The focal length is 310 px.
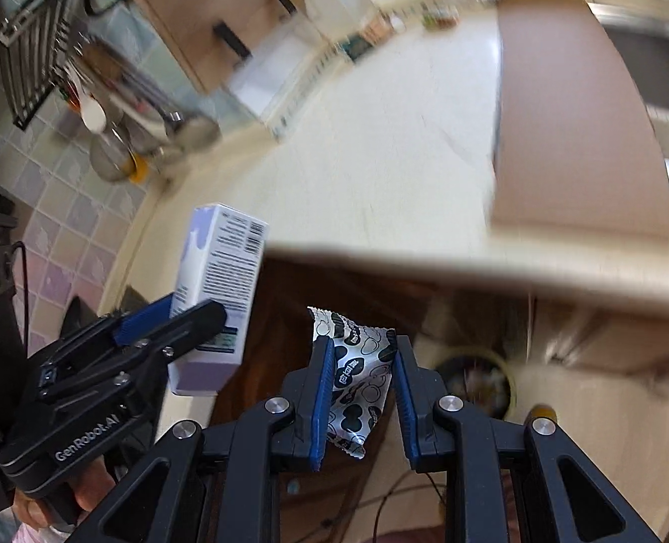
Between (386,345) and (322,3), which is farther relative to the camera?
(322,3)

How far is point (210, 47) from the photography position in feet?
1.150

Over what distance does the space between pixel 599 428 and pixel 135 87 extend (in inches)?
55.06

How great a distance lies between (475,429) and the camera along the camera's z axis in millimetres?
65

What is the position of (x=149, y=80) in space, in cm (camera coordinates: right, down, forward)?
(-35.4, -35.6, 43.5)

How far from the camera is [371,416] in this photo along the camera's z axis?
0.406ft

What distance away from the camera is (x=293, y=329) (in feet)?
1.780

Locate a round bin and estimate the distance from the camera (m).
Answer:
[477,379], 0.766 m

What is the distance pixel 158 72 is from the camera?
0.413 metres

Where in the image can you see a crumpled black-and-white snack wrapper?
(354,374)

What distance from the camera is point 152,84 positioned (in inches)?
17.42

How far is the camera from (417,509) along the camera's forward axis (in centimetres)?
77.7

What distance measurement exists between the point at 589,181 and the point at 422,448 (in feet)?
0.723

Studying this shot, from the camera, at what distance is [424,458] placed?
66mm

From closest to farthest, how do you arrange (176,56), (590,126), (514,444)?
1. (514,444)
2. (590,126)
3. (176,56)

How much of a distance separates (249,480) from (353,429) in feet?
0.250

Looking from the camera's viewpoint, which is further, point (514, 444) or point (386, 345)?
point (386, 345)

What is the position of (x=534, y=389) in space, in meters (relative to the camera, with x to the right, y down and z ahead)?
(0.570, 0.342, 0.729)

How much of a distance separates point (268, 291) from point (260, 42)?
1.433 feet
